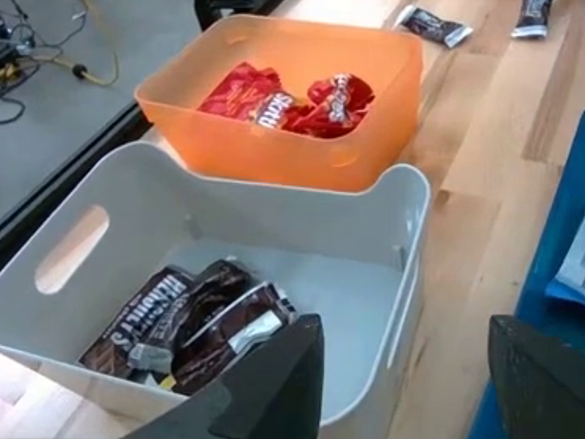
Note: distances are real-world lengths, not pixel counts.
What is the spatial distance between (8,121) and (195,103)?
94.57 inches

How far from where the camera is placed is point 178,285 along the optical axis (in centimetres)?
31.0

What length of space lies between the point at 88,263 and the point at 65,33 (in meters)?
3.131

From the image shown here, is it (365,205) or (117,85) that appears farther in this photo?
(117,85)

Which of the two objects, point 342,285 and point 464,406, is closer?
point 464,406

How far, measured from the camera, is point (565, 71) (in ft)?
1.310

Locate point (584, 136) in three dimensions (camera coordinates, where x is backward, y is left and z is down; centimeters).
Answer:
(-26.5, -16.1, -4.7)

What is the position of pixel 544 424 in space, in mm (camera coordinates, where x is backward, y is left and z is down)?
(-74, -40, 32)

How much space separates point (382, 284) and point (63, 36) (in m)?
3.189

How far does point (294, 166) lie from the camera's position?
325mm

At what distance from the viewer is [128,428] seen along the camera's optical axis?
0.912 feet

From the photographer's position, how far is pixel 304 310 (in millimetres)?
298

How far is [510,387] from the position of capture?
8.7 centimetres

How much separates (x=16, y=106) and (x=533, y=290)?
9.120 ft

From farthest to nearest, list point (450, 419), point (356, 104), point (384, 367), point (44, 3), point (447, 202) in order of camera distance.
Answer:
point (44, 3) > point (356, 104) > point (447, 202) > point (450, 419) > point (384, 367)

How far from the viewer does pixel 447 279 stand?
29.1 centimetres

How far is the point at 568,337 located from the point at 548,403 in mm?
200

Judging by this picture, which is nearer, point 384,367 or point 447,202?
point 384,367

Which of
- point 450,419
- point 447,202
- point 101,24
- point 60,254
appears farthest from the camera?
point 101,24

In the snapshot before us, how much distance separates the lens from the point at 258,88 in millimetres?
421

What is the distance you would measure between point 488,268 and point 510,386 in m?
0.215

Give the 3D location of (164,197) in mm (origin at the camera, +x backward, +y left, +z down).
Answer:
(-335, 79, -13)

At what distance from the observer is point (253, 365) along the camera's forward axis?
3.16 inches
